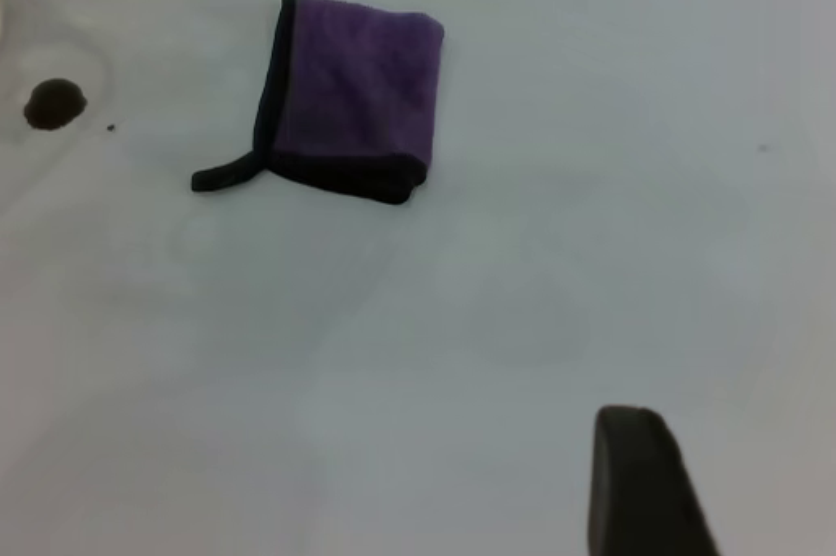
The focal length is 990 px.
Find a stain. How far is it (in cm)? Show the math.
Location: (54, 104)
Opposite edges: (28, 120), (77, 87)
Apparent size = sqrt((77 - 28)^2 + (120 - 87)^2) = 59 px
True size: about 3.3 cm
Depth = focal length * true size / apparent size = 990 * 3.3 / 59 = 55.4 cm
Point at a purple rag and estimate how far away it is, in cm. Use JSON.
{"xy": [347, 106], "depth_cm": 57.2}
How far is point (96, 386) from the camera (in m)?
0.495
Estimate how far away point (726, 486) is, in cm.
46.8
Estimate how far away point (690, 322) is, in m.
0.510
